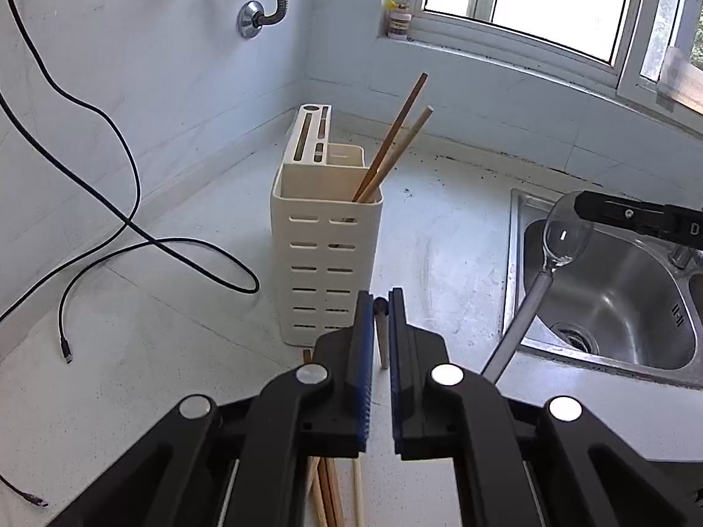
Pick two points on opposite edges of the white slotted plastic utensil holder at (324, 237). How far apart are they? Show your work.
Actual size: about 7.8 cm
Edge pixels: (271, 225), (379, 225)
Size in the image = 379 - 271 = 108 px
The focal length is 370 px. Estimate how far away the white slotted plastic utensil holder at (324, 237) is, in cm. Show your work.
Depth = focal length * actual size / size in the image = 370 * 7.8 / 108 = 26.7 cm
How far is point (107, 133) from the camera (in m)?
0.347
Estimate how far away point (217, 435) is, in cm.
6.6
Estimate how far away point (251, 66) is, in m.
0.588
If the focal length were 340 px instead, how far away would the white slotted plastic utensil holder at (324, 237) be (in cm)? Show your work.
Depth = focal length * actual size / size in the image = 340 * 7.8 / 108 = 24.6 cm
